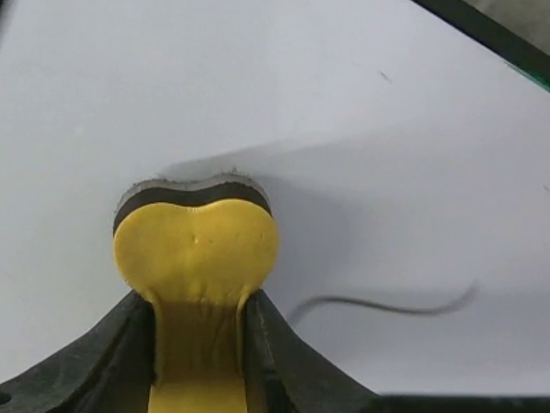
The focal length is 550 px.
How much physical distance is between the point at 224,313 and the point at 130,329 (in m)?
0.026

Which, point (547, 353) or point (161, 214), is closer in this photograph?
point (161, 214)

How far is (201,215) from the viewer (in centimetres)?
11.7

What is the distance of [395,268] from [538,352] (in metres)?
0.056

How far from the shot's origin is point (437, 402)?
3.4 cm

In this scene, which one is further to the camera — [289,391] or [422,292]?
[422,292]

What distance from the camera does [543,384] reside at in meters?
0.170

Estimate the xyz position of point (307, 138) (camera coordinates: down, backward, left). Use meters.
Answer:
(-0.015, -0.125, -0.007)

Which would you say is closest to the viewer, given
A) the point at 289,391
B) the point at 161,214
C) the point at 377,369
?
the point at 289,391

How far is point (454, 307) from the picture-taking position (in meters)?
0.155

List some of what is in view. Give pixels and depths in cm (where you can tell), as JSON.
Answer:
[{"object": "thin black stroke", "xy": [388, 306], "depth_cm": 15.2}, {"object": "yellow bone-shaped eraser", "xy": [194, 251], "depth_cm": 11.9}, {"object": "whiteboard", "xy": [180, 70]}]

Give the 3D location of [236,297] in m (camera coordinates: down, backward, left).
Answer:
(0.021, -0.126, 0.009)

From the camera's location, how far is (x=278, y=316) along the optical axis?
12.0cm

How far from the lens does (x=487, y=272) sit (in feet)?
0.502

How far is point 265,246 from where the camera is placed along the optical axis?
12.1 cm

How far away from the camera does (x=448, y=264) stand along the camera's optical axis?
14.8cm

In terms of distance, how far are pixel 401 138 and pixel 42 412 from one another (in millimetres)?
95

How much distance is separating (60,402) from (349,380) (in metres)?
0.043
